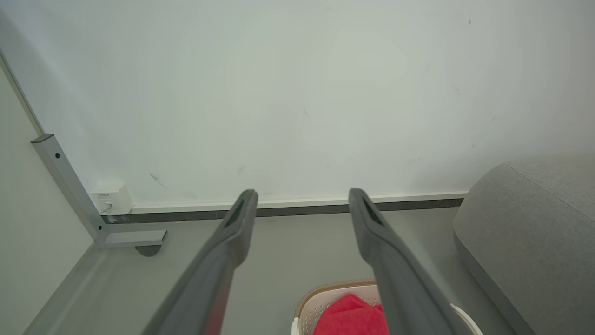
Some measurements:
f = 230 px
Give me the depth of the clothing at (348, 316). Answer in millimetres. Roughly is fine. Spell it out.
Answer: three hundred eighty-seven millimetres
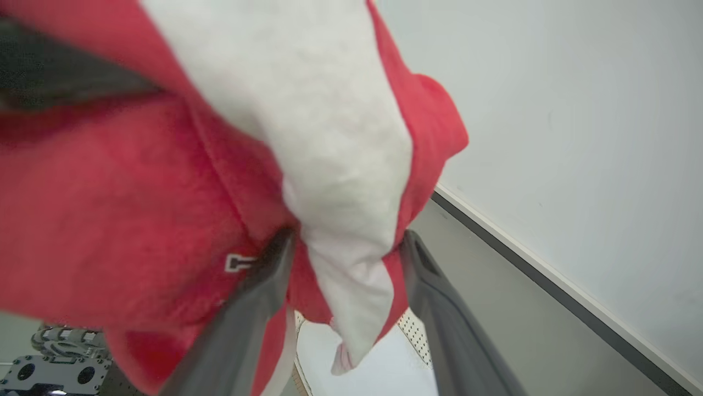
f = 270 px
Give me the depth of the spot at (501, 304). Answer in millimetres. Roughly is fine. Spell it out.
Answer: six hundred fifty-nine millimetres
